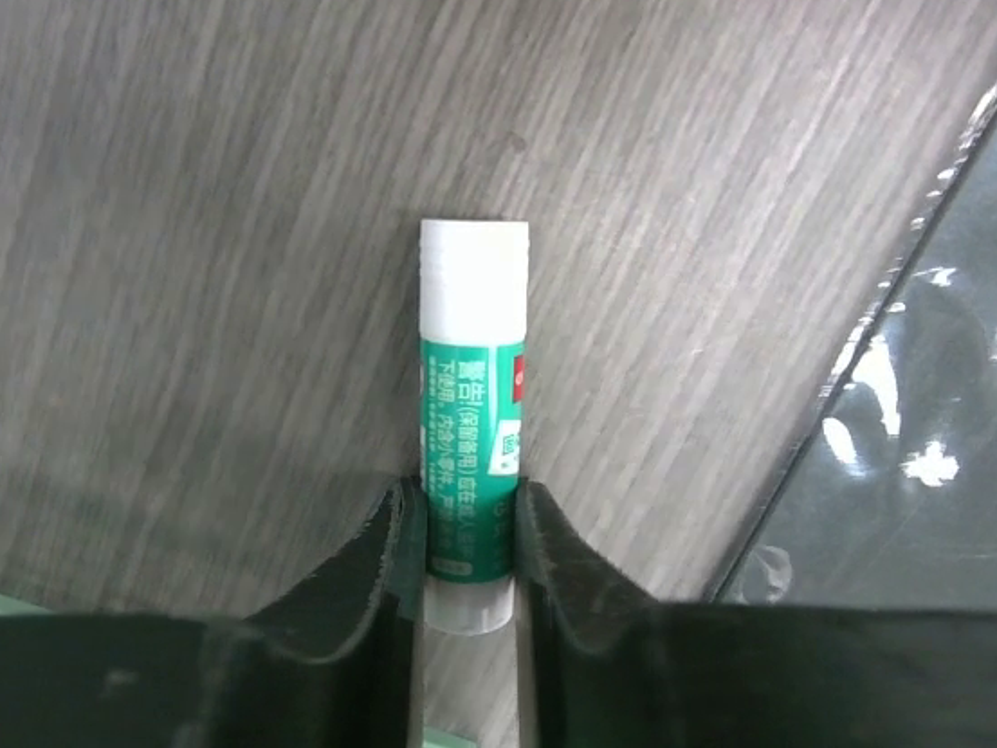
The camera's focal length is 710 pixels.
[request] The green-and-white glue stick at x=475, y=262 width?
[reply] About 18 mm.
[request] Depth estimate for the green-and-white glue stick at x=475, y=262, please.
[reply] About 121 mm.
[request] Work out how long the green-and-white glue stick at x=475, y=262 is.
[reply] About 78 mm.
